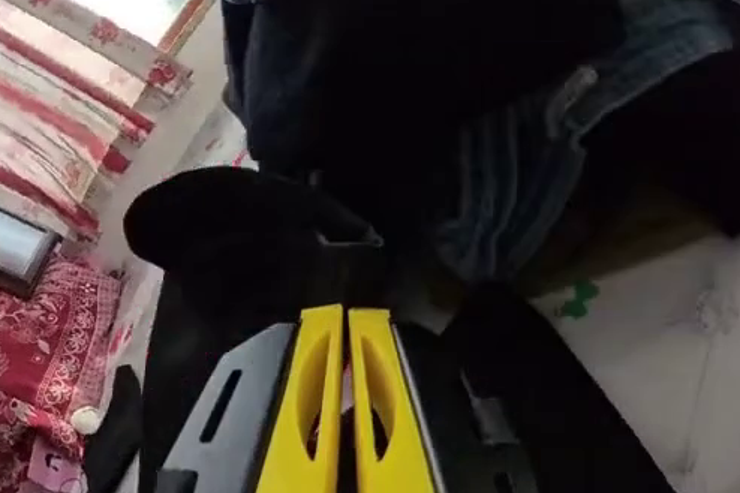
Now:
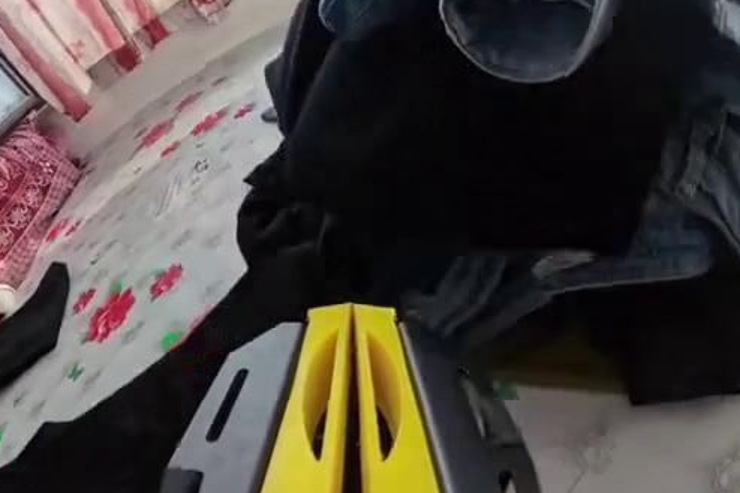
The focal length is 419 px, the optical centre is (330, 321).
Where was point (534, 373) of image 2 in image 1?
[614, 254]
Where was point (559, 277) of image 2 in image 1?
[573, 117]
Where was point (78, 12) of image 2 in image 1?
[61, 136]
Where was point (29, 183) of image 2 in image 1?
[76, 308]
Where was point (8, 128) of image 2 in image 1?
[39, 267]
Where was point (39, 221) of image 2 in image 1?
[99, 338]
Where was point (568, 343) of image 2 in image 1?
[631, 206]
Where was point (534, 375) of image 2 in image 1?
[614, 256]
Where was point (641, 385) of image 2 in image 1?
[729, 214]
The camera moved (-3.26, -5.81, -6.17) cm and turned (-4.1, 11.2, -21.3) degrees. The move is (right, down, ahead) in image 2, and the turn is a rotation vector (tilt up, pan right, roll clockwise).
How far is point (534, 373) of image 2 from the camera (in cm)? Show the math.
Same point in image 1: (614, 254)
Lens distortion: too large to triangulate
Estimated depth ≈ 43.2 cm
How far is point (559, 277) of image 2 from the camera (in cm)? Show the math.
Same point in image 1: (573, 117)
Lens distortion: too large to triangulate
Estimated depth ≈ 32.6 cm
